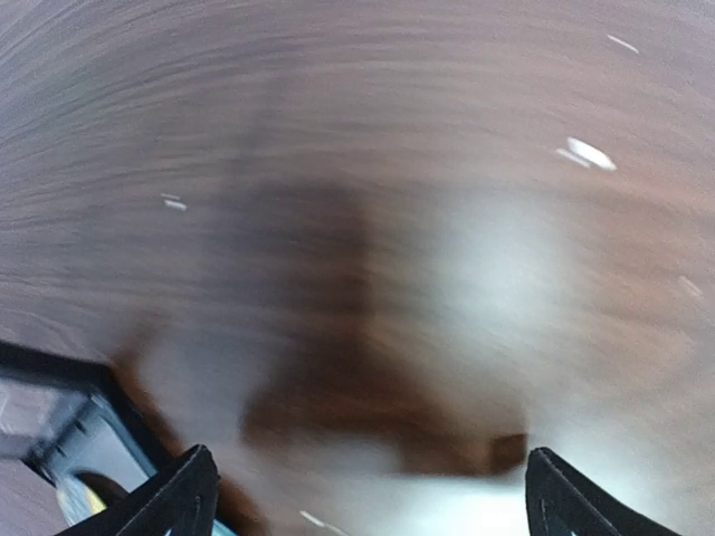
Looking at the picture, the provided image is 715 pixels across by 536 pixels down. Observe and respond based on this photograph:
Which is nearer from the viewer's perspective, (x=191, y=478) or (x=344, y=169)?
(x=191, y=478)

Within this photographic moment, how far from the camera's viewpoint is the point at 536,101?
0.10 metres

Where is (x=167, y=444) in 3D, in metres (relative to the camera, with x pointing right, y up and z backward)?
(-0.070, -0.058, -0.111)

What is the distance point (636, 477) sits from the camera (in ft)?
0.31

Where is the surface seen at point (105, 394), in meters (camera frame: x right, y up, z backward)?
(-0.089, -0.039, -0.102)

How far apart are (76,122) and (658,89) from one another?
218 mm

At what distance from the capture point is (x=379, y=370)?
0.334 ft

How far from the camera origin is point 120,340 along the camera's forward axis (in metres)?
0.11

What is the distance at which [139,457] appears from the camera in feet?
0.33

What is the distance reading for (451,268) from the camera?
0.325 feet

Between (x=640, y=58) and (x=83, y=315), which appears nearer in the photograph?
(x=640, y=58)

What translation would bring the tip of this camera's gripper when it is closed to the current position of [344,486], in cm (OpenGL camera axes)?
(-0.8, -1.1, -1.1)

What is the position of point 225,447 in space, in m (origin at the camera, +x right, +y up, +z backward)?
(-0.046, -0.055, -0.108)

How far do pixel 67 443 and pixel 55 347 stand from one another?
1.55 inches

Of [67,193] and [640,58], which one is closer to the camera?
[640,58]

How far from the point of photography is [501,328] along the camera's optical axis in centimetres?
9.8

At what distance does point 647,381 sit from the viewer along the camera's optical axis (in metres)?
0.09

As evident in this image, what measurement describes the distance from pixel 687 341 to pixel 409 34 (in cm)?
13.3

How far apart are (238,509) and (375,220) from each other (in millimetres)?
107

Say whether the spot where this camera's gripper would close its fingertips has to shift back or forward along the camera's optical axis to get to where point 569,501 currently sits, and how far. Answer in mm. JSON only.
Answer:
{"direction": "back", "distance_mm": 27}

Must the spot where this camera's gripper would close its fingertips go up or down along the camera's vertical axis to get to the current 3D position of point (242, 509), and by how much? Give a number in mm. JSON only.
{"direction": "down", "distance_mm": 27}

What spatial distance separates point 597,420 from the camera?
0.312 ft

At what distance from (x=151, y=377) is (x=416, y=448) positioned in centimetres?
8.9

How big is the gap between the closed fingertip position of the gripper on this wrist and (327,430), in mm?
19

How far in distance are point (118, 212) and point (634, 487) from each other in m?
0.20
